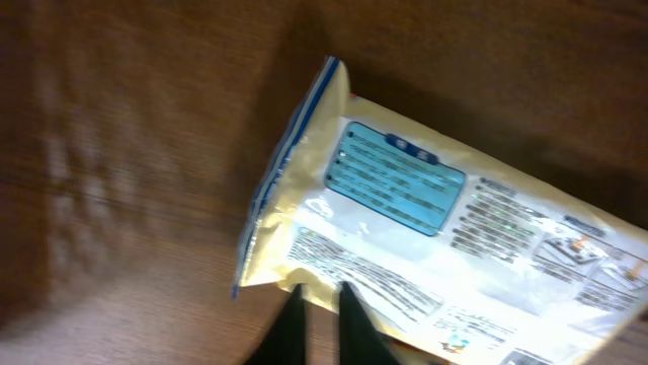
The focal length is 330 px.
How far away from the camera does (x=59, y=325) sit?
0.244 m

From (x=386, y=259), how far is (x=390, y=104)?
79 mm

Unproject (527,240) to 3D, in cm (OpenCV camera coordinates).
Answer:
(9.7, 2.8, 15.6)

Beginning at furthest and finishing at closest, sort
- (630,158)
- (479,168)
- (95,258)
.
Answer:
(95,258) → (630,158) → (479,168)

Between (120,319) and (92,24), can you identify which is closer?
(92,24)

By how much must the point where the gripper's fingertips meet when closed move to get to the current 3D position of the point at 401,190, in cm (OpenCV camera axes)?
(3.6, -3.1, 5.4)

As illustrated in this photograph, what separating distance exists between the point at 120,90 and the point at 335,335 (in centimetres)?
20.2

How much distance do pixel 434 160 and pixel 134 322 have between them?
9.33 inches

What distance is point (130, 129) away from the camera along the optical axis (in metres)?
0.185

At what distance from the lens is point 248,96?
17.4 centimetres

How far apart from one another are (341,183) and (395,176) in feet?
0.080

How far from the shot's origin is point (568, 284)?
164 millimetres

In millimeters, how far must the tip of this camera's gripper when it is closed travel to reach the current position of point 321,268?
87

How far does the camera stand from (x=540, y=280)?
164 mm

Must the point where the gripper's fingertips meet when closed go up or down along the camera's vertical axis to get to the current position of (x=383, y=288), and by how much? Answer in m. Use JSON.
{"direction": "down", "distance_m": 0.023}

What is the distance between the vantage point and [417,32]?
15.8cm

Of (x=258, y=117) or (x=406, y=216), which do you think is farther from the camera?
(x=258, y=117)

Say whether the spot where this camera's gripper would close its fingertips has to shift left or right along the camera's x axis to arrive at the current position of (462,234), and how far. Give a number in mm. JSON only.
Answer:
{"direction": "right", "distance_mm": 66}

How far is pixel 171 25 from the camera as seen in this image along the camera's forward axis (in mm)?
164

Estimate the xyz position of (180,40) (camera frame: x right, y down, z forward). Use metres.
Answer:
(-0.074, -0.073, 0.166)

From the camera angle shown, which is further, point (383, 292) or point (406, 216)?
point (383, 292)

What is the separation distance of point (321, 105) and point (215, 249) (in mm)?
121

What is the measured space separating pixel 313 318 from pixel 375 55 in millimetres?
171

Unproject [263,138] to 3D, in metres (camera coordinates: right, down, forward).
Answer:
(-0.034, -0.025, 0.182)

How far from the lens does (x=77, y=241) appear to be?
0.706 feet

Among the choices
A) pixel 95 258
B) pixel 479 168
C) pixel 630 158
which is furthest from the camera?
pixel 95 258

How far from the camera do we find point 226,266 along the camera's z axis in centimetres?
21.4
